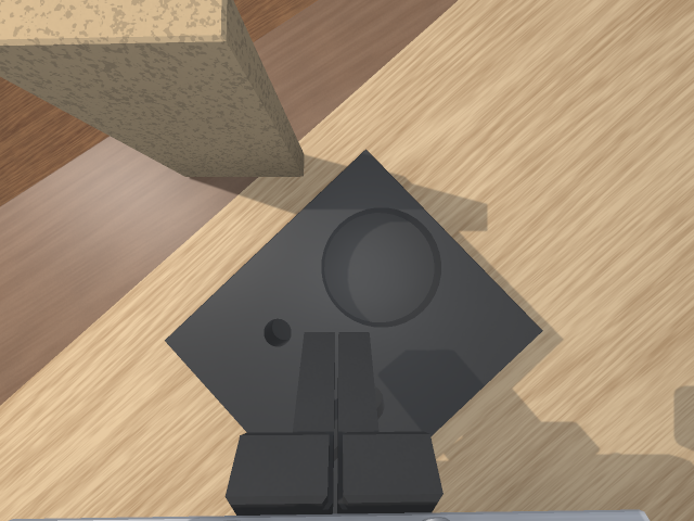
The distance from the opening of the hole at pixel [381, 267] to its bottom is 1.3 centimetres.
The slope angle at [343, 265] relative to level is 0°.
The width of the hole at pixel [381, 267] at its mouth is 5.3 centimetres.
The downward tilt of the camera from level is 87°.
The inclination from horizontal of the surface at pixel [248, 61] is 90°.
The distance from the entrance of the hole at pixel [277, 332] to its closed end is 1.4 centimetres.
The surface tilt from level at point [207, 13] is 0°.
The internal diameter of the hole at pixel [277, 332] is 1.2 centimetres.
